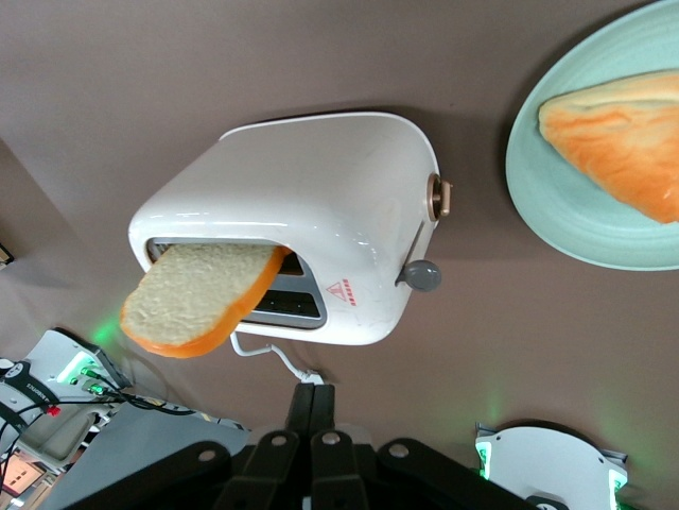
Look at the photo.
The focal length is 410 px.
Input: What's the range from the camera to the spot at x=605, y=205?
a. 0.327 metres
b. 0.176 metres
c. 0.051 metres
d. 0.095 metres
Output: a
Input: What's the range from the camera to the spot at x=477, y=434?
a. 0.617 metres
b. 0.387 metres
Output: a
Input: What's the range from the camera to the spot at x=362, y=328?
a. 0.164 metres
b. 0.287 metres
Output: b
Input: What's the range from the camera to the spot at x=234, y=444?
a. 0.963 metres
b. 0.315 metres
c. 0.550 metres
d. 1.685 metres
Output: a
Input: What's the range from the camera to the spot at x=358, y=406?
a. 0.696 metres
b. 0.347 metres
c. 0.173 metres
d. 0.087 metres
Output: a
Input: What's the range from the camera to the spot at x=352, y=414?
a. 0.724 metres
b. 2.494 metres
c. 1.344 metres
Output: a
